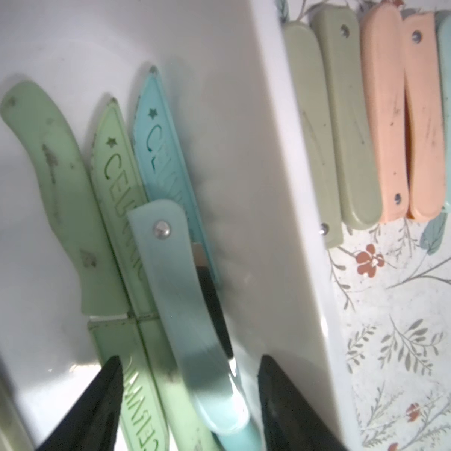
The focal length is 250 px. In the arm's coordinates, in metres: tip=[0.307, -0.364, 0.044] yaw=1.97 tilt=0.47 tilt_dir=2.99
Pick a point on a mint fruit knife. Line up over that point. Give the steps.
Mint fruit knife: at (32, 116)
Spot straight below the gripper: (185, 358)
Gap right in the image ≈ -0.053 m
Gap up in the image ≈ 0.088 m
Image right, in the arm's axes = (cos(yaw), sin(yaw)) = (cos(1.97), sin(1.97)) = (-0.389, 0.921)
Image up, in the arm's axes = (-sin(yaw), cos(yaw)) = (-0.921, -0.389)
Move = gap right × image right + gap up × image up = -0.053 × (-0.389, 0.921) + 0.088 × (-0.921, -0.389) = (-0.060, -0.083) m
Target = tip + move = (0.307, -0.364) + (-0.060, -0.083) = (0.247, -0.447) m
Length of the move = √((-0.060)² + (-0.083)²) = 0.102 m
Lined up already (within 0.02 m)? 0.102 ≥ 0.02, so no
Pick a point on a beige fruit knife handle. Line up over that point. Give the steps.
Beige fruit knife handle: at (426, 139)
Spot straight below the gripper: (185, 358)
Gap right in the image ≈ 0.132 m
Gap up in the image ≈ 0.090 m
Image right, in the arm's axes = (cos(yaw), sin(yaw)) = (cos(1.97), sin(1.97)) = (-0.389, 0.921)
Image up, in the arm's axes = (-sin(yaw), cos(yaw)) = (-0.921, -0.389)
Move = gap right × image right + gap up × image up = 0.132 × (-0.389, 0.921) + 0.090 × (-0.921, -0.389) = (-0.134, 0.087) m
Target = tip + move = (0.307, -0.364) + (-0.134, 0.087) = (0.173, -0.277) m
Length of the move = √((-0.134)² + 0.087²) = 0.160 m
Lined up already (within 0.02 m)? 0.160 ≥ 0.02, so no
